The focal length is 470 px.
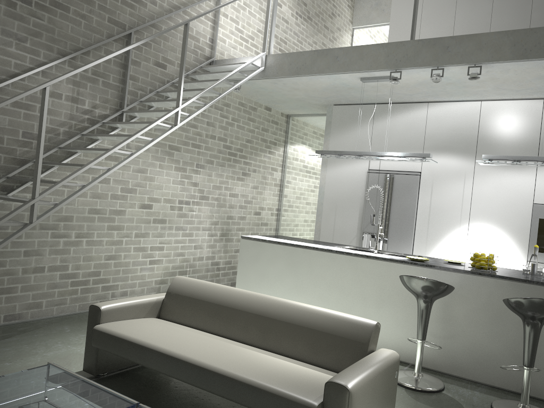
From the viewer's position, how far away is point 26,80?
4438mm

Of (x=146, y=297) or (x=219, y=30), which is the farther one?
(x=219, y=30)

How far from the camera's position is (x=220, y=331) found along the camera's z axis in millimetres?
3532

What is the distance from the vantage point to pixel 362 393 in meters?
2.48

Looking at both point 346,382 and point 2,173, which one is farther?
point 2,173

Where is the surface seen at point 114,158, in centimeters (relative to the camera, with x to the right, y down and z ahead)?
(-179, -52, 535)

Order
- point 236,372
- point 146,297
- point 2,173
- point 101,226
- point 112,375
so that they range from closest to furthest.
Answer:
point 236,372 → point 112,375 → point 146,297 → point 2,173 → point 101,226

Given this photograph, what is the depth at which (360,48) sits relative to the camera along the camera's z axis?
537 cm

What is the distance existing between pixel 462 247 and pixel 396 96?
2.18m

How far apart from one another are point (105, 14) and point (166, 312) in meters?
3.32

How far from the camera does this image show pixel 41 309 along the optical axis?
4.76 meters

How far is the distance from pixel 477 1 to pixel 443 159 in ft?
12.1

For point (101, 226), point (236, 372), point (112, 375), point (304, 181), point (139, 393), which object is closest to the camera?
point (236, 372)

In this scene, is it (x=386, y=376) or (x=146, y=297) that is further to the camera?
(x=146, y=297)

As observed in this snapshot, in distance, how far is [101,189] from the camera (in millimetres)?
5244

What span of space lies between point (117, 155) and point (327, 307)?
9.52 ft

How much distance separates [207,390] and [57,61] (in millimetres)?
3537

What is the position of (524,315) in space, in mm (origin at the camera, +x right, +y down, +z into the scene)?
(1876, 830, 3498)

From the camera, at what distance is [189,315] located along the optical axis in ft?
12.2

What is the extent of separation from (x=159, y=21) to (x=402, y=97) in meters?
3.29

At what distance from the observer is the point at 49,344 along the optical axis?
13.3ft

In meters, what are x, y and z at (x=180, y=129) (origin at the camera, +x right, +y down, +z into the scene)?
(-1.20, -0.97, 6.19)

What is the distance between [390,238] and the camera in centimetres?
656
